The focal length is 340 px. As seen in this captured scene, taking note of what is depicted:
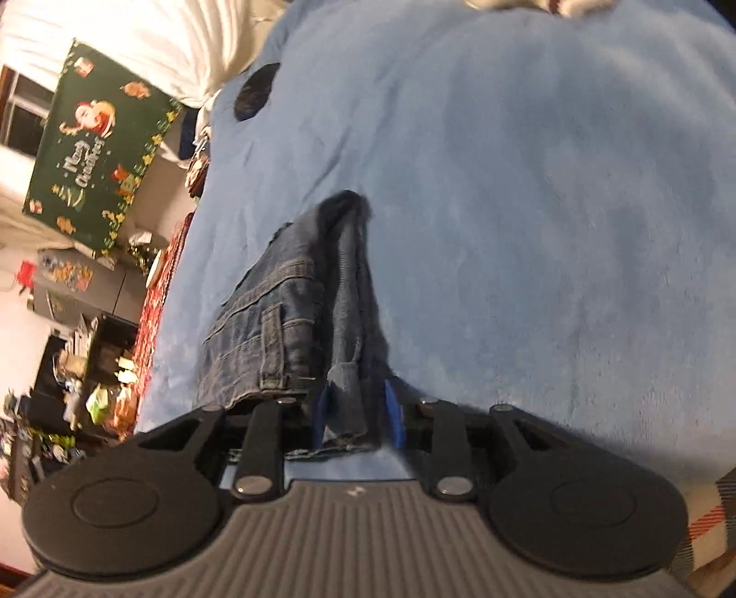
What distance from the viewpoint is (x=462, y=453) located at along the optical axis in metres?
0.067

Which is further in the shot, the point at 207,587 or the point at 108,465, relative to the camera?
the point at 108,465

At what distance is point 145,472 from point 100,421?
1538 mm

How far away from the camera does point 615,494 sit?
4.4cm

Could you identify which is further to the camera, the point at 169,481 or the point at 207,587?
the point at 169,481

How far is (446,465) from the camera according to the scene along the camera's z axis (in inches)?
2.48

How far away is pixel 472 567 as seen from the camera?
3.8cm

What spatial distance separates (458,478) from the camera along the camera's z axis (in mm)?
58

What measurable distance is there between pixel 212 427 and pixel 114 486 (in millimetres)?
31

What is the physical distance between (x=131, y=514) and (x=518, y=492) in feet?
0.225

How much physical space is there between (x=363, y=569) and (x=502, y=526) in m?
0.023

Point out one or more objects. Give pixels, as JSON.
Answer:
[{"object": "jeans", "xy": [294, 322]}]

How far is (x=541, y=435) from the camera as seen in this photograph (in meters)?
0.073

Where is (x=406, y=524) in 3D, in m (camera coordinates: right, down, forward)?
(0.009, 0.036, 0.049)

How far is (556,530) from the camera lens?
0.040 meters

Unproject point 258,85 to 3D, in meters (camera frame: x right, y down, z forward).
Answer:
(-0.367, -0.873, 1.091)

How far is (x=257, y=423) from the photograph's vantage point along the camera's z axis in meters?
0.082
